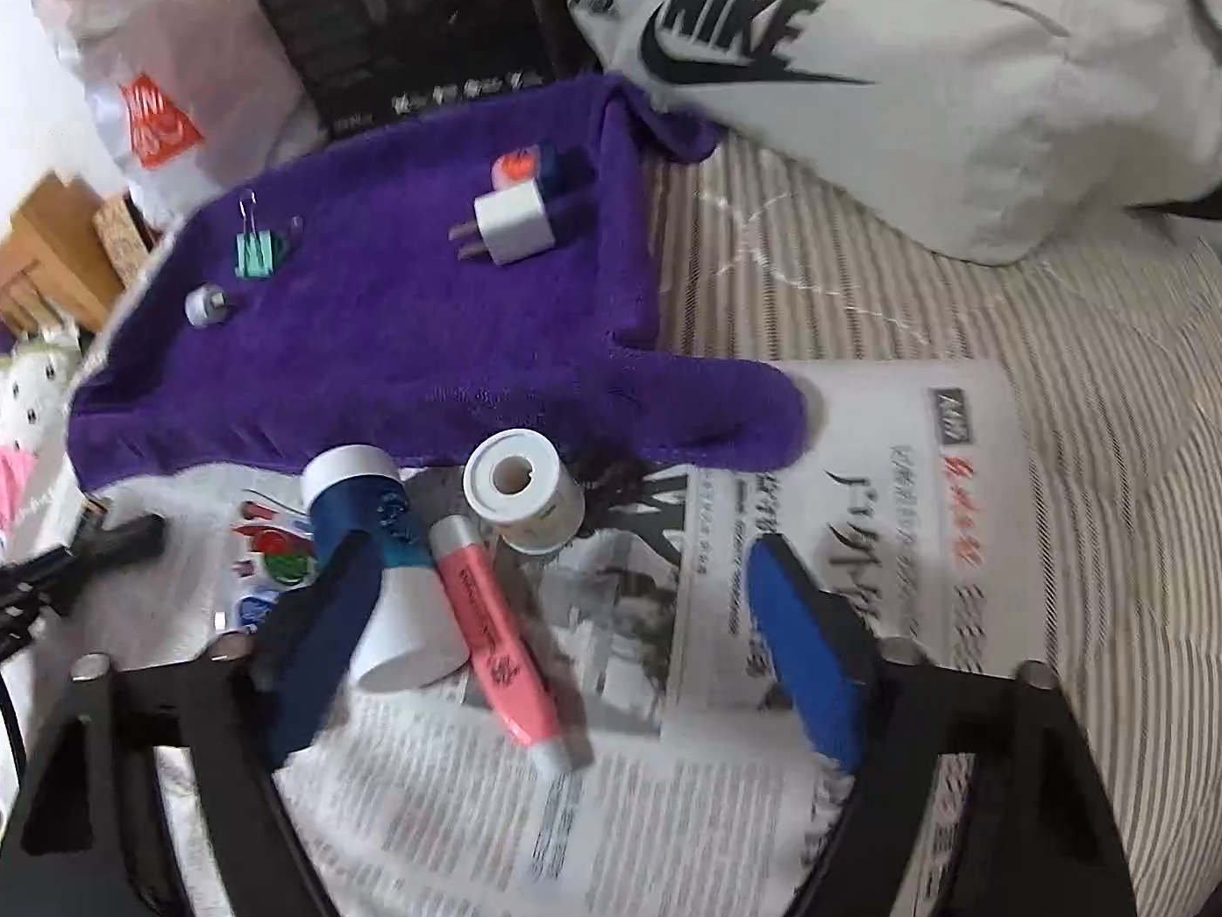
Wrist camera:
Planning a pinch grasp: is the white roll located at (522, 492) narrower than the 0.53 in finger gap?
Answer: nope
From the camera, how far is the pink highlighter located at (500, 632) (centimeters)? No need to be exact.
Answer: about 14 cm
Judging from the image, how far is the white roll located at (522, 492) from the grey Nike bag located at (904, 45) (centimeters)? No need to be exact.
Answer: about 20 cm
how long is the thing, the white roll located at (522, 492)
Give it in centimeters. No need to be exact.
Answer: about 4 cm
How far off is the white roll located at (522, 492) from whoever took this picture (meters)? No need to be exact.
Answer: about 0.14 m
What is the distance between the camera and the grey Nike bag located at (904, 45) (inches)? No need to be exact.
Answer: about 5 in
